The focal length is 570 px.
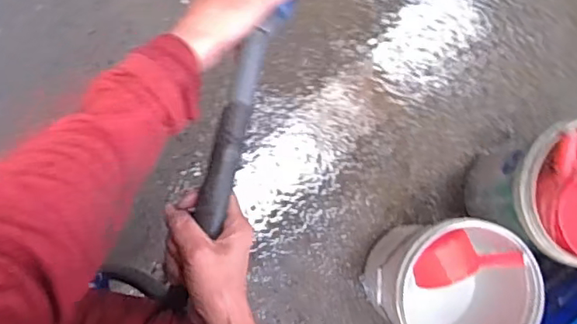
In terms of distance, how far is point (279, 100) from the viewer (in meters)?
1.496

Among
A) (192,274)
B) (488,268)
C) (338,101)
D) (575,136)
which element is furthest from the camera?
(338,101)

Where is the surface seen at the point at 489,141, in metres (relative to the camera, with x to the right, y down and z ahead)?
(0.569, -0.057, 1.616)

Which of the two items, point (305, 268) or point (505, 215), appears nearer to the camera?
point (505, 215)

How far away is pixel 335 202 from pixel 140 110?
118.0 cm

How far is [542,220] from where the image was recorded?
1.247 metres

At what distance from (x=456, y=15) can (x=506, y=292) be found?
752mm

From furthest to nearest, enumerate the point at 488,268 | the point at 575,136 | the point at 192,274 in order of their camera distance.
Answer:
the point at 488,268 > the point at 575,136 > the point at 192,274

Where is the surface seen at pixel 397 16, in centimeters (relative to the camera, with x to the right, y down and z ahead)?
(29.4, -39.3, 155.9)

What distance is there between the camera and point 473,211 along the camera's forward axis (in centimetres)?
153.8

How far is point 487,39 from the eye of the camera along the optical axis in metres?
1.582

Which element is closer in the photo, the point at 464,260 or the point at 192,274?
the point at 192,274

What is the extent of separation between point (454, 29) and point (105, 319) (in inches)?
53.16

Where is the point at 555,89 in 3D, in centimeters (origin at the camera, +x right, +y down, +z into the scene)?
(76.3, -20.6, 164.4)

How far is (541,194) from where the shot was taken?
4.111 feet

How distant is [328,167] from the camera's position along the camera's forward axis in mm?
1514

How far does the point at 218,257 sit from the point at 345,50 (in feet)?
3.907

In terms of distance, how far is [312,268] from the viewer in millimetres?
1508

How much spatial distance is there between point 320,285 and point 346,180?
0.962 ft

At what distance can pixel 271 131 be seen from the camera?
4.893 ft

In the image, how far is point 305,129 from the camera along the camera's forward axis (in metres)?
1.499

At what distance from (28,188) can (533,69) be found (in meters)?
1.575
